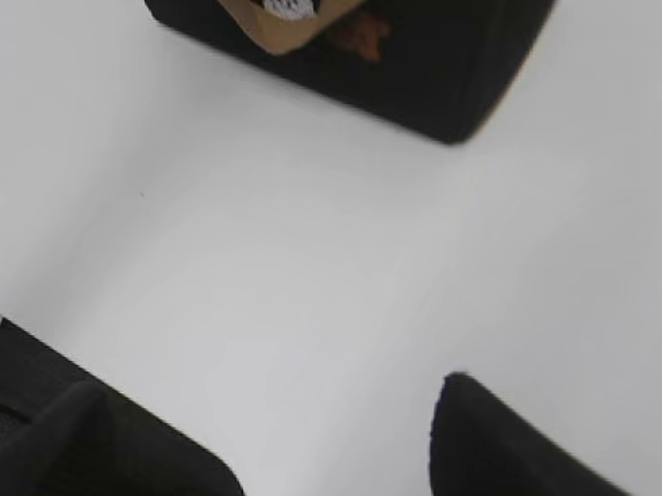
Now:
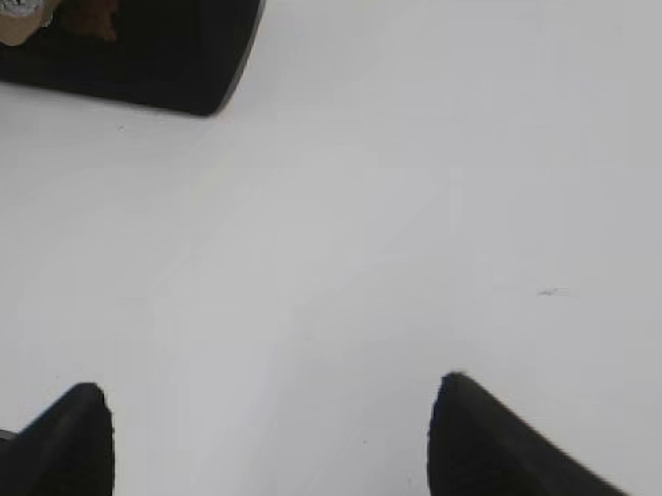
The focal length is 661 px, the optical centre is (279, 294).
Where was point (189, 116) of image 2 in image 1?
[434, 141]
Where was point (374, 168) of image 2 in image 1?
[629, 247]
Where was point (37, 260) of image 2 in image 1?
[258, 279]
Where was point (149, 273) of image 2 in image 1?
[358, 319]
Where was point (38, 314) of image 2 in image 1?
[251, 337]
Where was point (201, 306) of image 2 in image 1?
[401, 368]
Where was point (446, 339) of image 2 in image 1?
[654, 479]
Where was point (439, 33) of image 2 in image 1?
out of view
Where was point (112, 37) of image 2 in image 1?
[375, 56]
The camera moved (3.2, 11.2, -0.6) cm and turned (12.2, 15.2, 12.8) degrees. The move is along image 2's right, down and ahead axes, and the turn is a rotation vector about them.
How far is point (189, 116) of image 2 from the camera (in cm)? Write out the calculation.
In image 1: (434, 141)
Lens distortion: small
Without the rotation = (434, 141) rotated by (-12.2, -15.2, -12.8) degrees = (234, 276)
Shift in y = 276 − 116 = 160 px
Pixels from centre = 276 − 294 = -18 px
Depth = (focal length × move down − pixels from centre × move ahead) ÷ shift = (661 × 11.2 − (-18) × (-0.6)) ÷ 160 = (7403.2 − 10.8) ÷ 160 = 7392.4 ÷ 160 = 46.2 cm
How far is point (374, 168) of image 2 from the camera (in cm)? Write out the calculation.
In image 1: (629, 247)
Lens distortion: small
Without the rotation = (629, 247) rotated by (-12.2, -15.2, -12.8) degrees = (426, 335)
Shift in y = 335 − 168 = 167 px
Pixels from centre = 335 − 294 = 41 px
Depth = (focal length × move down − pixels from centre × move ahead) ÷ shift = (661 × 11.2 − 41 × (-0.6)) ÷ 167 = (7403.2 − (-24.6)) ÷ 167 = 7427.8 ÷ 167 = 44.5 cm
